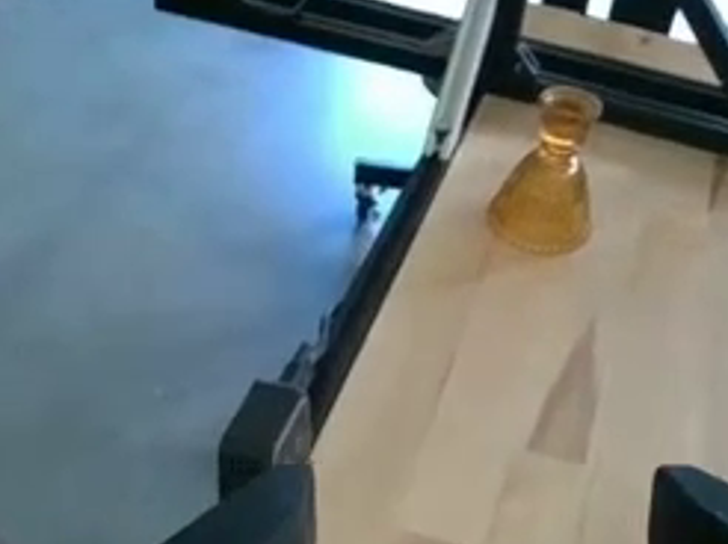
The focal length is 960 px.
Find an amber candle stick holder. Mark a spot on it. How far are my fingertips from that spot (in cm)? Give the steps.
Where the fingertips would meet: at (503, 500), depth ≈ 10.9 cm
Amber candle stick holder: at (540, 205), depth ≈ 62.0 cm
Forward = object depth - fingertip depth = 62.0 - 10.9 = 51.1 cm
Right of the fingertips ≈ 7.3 cm
Down from the fingertips ≈ -10.3 cm
Distance = √(forward² + right² + down²) = √(51.1² + 7.3² + (-10.3)²) = 52.6 cm
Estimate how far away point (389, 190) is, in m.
2.067
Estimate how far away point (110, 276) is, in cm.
187.4
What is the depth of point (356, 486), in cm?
47.0
